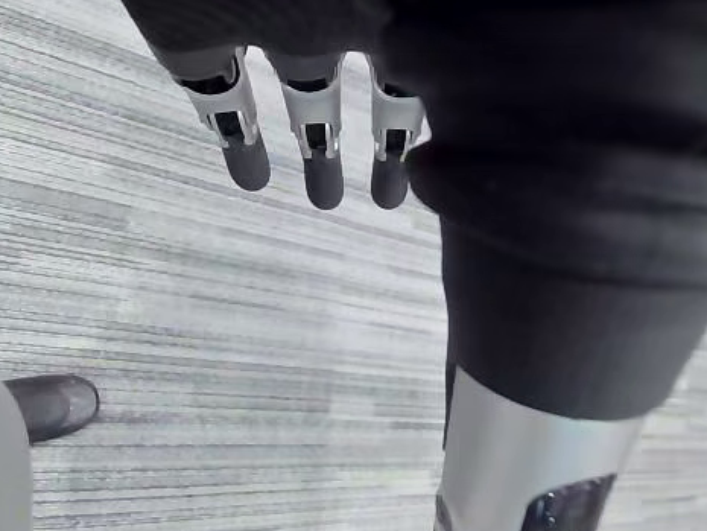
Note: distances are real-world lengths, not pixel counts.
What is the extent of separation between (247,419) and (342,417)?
13.0 centimetres

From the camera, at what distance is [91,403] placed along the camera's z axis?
54.0 centimetres

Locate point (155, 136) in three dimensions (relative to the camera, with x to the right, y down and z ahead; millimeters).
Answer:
(-234, -155, 585)

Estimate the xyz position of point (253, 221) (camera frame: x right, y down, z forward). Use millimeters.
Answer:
(-130, -58, 624)

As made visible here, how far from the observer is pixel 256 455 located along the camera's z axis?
605 mm

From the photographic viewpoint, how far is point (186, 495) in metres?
0.571

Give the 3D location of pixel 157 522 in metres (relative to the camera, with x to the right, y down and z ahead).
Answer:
(-0.220, 0.292, 0.557)

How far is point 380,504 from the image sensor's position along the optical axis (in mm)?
667

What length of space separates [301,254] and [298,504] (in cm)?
33.0

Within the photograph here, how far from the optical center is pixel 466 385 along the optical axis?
0.246 feet

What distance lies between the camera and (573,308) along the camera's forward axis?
5.7cm

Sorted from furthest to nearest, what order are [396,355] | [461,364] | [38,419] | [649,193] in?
[396,355] > [38,419] > [461,364] > [649,193]

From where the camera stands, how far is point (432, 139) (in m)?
0.067

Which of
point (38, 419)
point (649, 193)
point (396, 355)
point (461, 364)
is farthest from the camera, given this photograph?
point (396, 355)

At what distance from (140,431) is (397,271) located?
38.6 cm

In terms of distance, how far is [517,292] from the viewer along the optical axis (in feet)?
0.198

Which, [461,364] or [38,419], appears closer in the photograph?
[461,364]

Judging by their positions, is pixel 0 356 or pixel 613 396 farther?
pixel 0 356

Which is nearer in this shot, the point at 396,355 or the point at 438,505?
the point at 438,505

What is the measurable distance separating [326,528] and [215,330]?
12.06 inches

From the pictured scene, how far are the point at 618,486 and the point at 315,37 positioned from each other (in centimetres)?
110.2

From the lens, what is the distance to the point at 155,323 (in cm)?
57.0

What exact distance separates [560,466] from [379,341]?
619 mm
